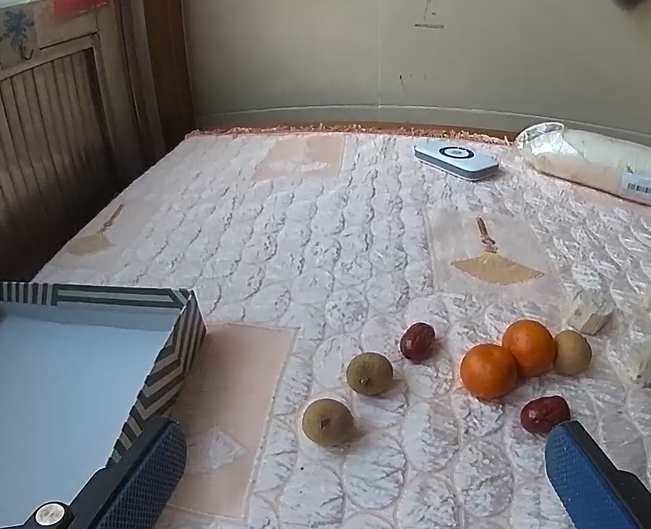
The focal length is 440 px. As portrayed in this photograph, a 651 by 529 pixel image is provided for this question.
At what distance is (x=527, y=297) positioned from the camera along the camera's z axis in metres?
0.299

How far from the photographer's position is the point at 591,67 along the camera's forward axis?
26.34 inches

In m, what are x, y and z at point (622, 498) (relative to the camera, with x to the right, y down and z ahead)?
(0.058, 0.045, 0.061)

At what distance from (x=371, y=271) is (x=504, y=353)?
0.135 metres

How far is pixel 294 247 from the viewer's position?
1.214 feet

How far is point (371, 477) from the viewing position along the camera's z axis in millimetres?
193

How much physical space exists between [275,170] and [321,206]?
118 mm

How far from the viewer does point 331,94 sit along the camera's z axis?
793 mm

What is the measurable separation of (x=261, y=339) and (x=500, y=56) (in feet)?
2.322

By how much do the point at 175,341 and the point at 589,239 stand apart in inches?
14.38

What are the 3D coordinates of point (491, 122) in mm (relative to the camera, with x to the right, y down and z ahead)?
(314, -281, 771)

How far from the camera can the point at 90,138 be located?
0.601 metres

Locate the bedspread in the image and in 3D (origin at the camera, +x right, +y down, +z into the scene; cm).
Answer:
(371,516), at (1.9, 11.5, 17.5)

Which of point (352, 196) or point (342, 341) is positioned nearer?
point (342, 341)

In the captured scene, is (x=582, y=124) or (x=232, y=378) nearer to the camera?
(x=232, y=378)

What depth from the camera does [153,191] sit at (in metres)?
0.501

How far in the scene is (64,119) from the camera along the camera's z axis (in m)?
0.533

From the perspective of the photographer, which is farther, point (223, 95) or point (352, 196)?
point (223, 95)
